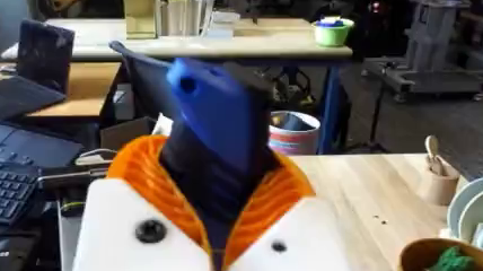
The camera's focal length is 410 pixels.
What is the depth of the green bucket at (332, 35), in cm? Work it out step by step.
Actual size ~ 17.7 cm
Edge pixels: (315, 32), (349, 32)
Size in the image = 349 - 315 = 34 px
Depth = focal length * actual size / size in the image = 410 * 17.7 / 34 = 213.4 cm
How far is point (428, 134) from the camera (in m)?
3.022
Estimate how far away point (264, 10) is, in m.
5.093
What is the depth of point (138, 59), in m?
1.476
